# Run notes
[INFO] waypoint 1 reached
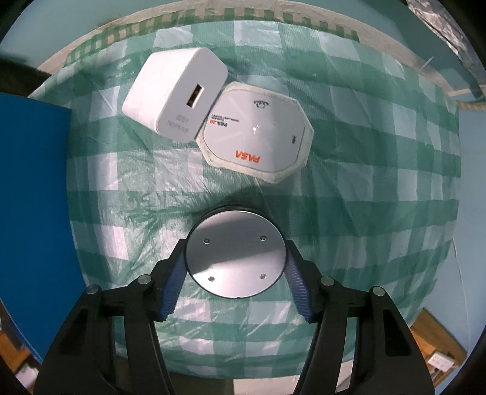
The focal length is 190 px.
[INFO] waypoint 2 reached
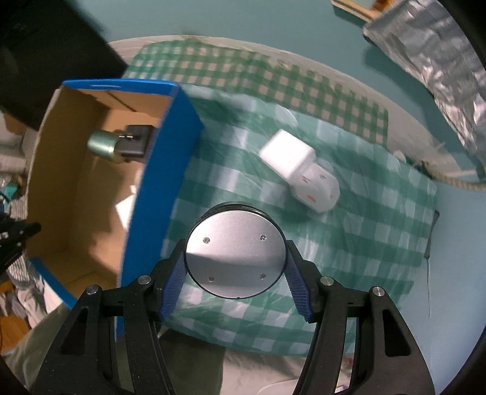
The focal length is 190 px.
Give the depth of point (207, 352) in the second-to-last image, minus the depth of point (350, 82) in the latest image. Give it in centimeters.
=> -36.7 cm
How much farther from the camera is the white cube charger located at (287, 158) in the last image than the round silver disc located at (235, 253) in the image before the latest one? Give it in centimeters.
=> 10.1 cm
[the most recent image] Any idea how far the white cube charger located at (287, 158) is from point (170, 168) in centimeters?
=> 13.1 cm
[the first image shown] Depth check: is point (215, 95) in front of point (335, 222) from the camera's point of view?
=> yep
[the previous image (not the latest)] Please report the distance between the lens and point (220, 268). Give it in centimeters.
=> 10.5 cm
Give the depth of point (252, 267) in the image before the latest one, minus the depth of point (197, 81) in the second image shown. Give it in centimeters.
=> -50.4 cm
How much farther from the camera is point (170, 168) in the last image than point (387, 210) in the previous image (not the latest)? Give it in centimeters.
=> 7.5 cm
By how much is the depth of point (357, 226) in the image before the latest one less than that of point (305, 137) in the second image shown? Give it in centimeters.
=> 11.8 cm
